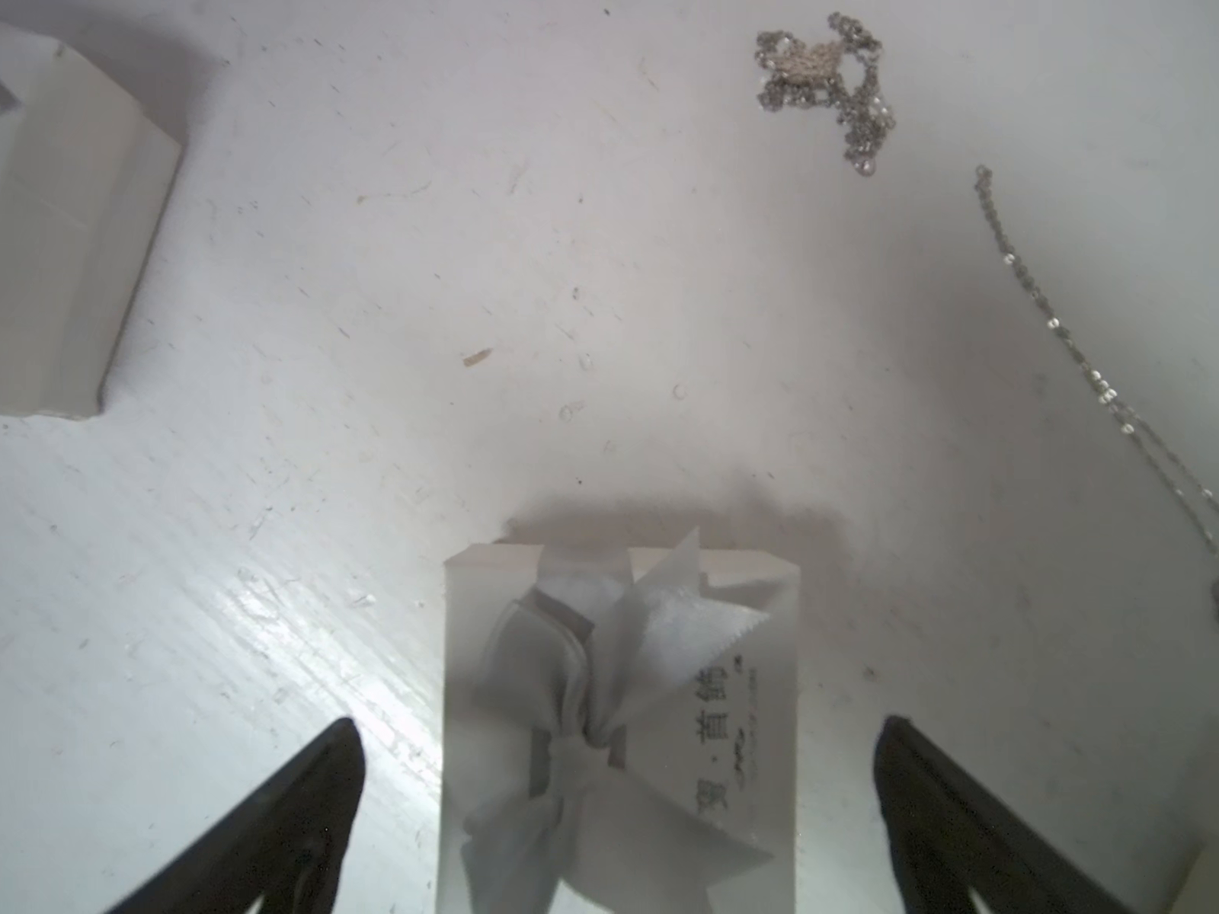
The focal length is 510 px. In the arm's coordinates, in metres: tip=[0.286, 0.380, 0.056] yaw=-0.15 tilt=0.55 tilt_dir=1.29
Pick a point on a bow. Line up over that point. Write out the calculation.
Bow: pixel (535, 668)
Going straight down, the gripper lands at: (621, 731)
Error right in the picture ≈ -0.017 m
Error up in the picture ≈ 0.011 m
Picture right, in the arm's axes = (cos(yaw), sin(yaw)) = (cos(-0.15), sin(-0.15)) = (0.989, -0.149)
Picture up, in the arm's axes = (-sin(yaw), cos(yaw)) = (0.149, 0.989)
Move = error right × picture right + error up × picture up = -0.017 × (0.989, -0.149) + 0.011 × (0.149, 0.989) = (-0.015, 0.013) m
Goal = tip + move = (0.286, 0.380) + (-0.015, 0.013) = (0.271, 0.393) m
Distance to move = √((-0.015)² + 0.013²) = 0.01985 m
Already lined up (within 0.02 m)? 0.01985 < 0.02, so yes
